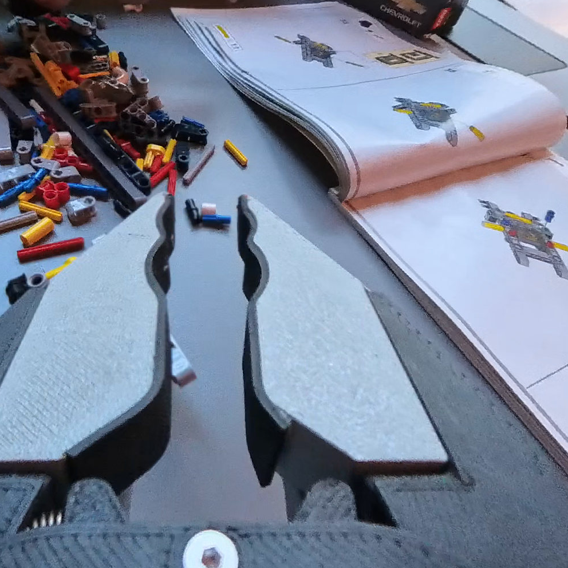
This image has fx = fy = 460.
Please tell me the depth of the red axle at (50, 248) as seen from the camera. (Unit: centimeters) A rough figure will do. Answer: I'd say 20 centimeters.
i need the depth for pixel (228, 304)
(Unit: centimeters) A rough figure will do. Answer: Depth: 22 centimeters.
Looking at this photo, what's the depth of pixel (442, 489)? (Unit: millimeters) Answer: Somewhere near 68 millimeters.
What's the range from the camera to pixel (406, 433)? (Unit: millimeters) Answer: The depth is 74 millimeters.
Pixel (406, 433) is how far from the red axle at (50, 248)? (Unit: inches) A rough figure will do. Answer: Somewhere around 7 inches.
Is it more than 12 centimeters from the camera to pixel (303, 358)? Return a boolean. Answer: False
